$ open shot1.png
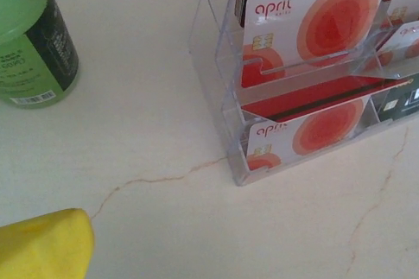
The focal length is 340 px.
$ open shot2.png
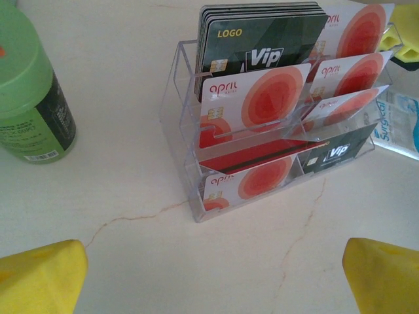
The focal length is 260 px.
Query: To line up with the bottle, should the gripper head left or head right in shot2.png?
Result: Left.
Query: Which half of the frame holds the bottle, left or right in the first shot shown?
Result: Left.
